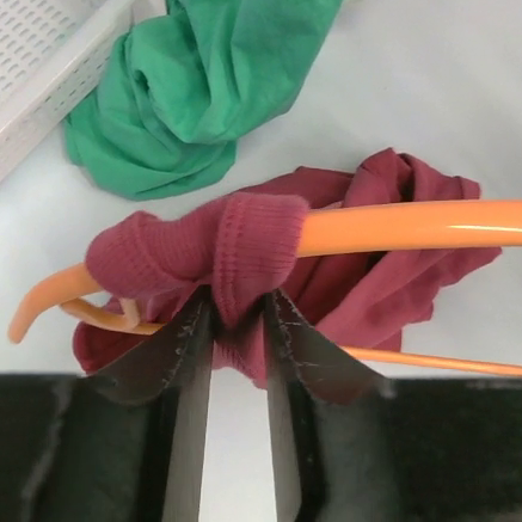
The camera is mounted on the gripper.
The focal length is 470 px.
**Question:** Locate a green garment and estimate the distance from the camera (inches).
**Answer:** column 215, row 68, 12.1in

